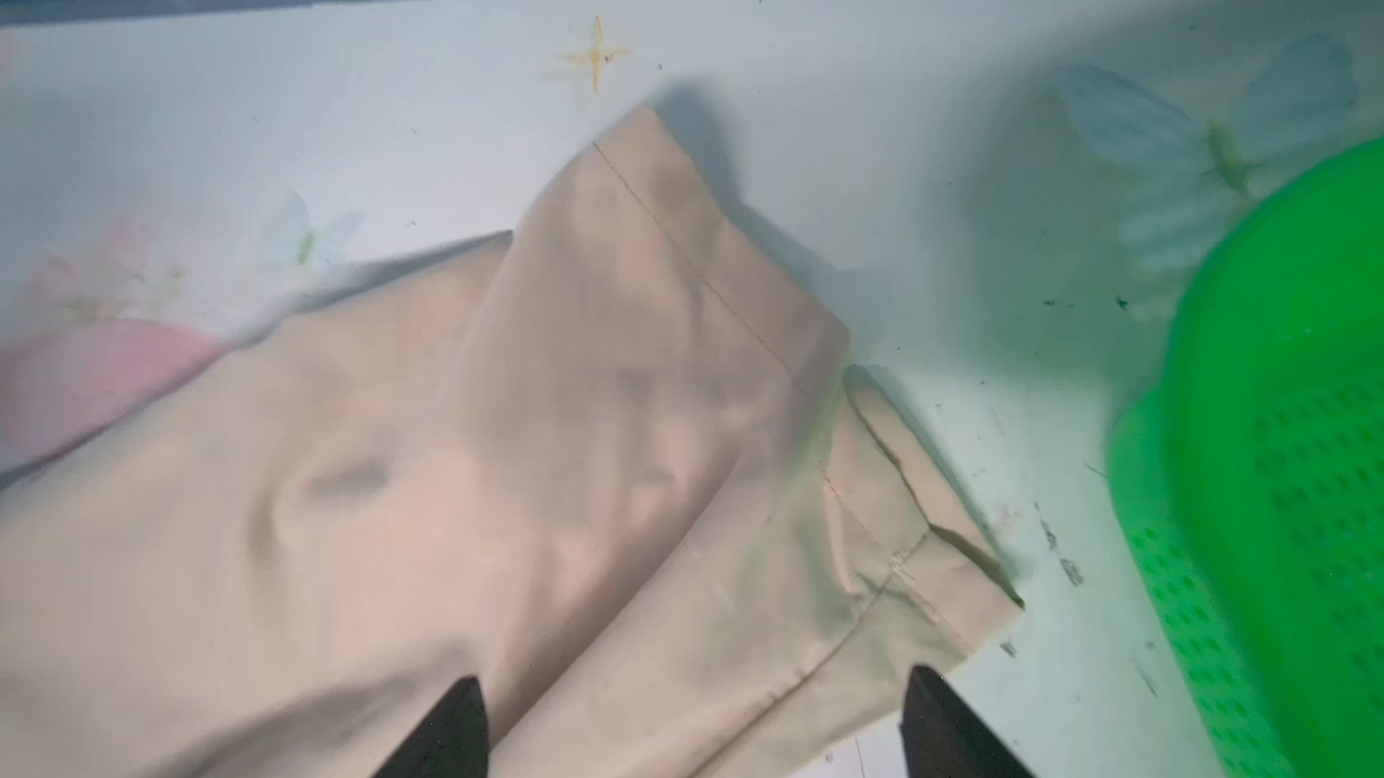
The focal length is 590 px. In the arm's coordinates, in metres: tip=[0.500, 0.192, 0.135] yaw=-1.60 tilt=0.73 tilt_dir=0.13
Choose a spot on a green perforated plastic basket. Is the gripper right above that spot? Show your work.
Green perforated plastic basket: at (1306, 462)
Going straight down, the gripper lands at: (720, 596)
Gap right in the picture ≈ 0.194 m
Gap up in the picture ≈ 0.041 m
Picture right, in the arm's axes = (cos(yaw), sin(yaw)) = (cos(-1.60), sin(-1.60)) = (-0.029, -1.000)
Picture up, in the arm's axes = (-sin(yaw), cos(yaw)) = (1.000, -0.029)
Move = gap right * picture right + gap up * picture up = 0.194 * (-0.029, -1.000) + 0.041 * (1.000, -0.029) = (0.035, -0.195) m
Target = tip + move = (0.500, 0.192) + (0.035, -0.195) = (0.535, -0.003) m
Length of the move = sqrt(0.035^2 + (-0.195)^2) = 0.198 m
Lined up (within 0.02 m)? 0.198 >= 0.02, so no
